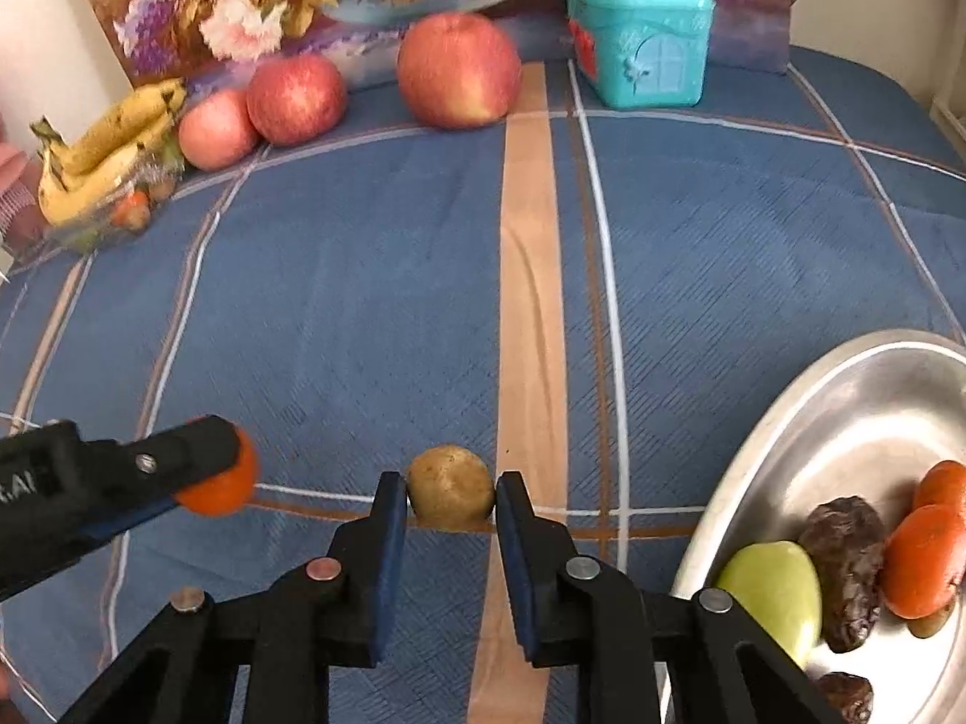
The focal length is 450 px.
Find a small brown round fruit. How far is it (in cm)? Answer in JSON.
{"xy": [449, 482], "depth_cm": 11.2}
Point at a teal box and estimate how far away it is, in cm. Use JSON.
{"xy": [643, 37], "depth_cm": 17.3}
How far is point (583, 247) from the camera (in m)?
0.174
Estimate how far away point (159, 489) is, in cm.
9.6
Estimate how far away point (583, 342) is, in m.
0.160
